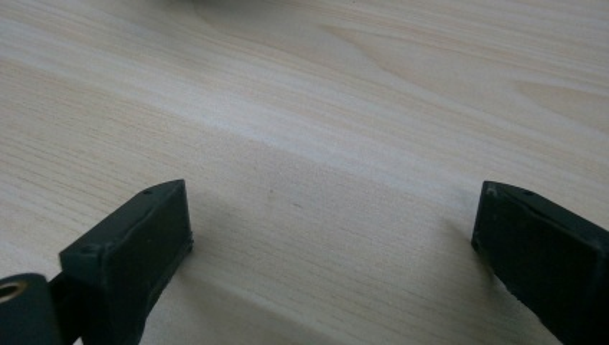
(1) Which is nearer to us in this shot, the spot at (283, 233) or the spot at (549, 306)?
Solution: spot at (549, 306)
(2) What's the as-the-crow-flies distance from the spot at (510, 285) to the spot at (273, 240) in centimetres? Digits only.
Solution: 6.7
(3) Nearer to camera: the spot at (85, 204), or the spot at (510, 285)?
Solution: spot at (510, 285)
